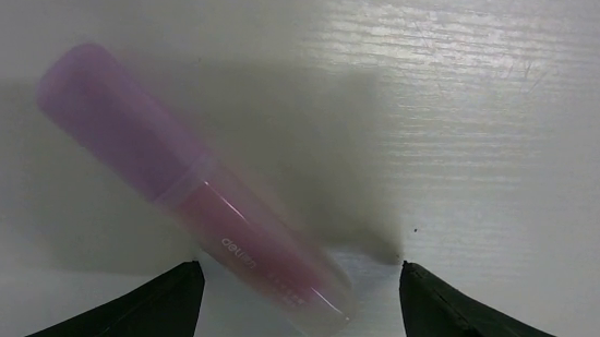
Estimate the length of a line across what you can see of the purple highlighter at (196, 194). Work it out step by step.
Physical size ≈ 12.1 cm
Opposite edges: (55, 63), (340, 329)
Size in the image = √((340 - 55)² + (329 - 63)²) = 390 px
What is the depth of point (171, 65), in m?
0.12
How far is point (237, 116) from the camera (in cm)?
12.8
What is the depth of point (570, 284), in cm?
16.7
